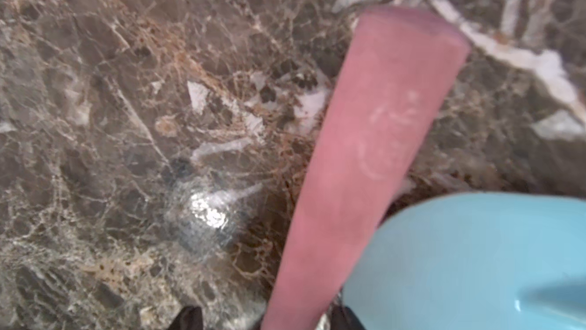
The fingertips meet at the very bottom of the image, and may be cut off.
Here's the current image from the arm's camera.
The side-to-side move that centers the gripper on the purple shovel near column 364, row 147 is 2 cm to the right.
